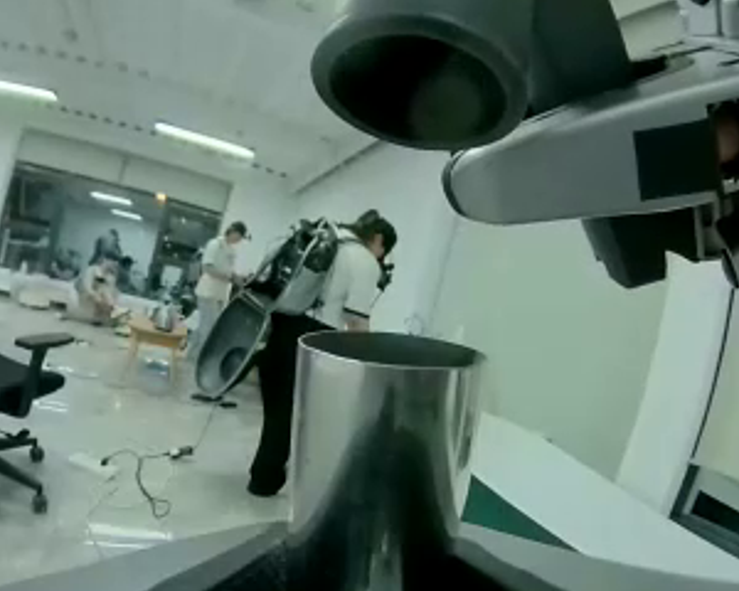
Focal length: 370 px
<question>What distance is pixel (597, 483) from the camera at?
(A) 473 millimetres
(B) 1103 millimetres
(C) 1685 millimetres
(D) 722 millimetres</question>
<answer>B</answer>
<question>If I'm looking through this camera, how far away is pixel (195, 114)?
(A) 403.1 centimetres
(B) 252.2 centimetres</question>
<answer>A</answer>
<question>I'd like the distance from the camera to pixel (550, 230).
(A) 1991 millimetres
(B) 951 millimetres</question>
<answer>A</answer>
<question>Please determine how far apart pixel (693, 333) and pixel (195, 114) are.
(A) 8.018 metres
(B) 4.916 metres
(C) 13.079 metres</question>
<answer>B</answer>
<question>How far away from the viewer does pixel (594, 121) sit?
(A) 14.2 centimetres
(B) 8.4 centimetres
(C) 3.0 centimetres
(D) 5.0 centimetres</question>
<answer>B</answer>
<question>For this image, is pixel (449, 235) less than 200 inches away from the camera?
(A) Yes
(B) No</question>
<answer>A</answer>
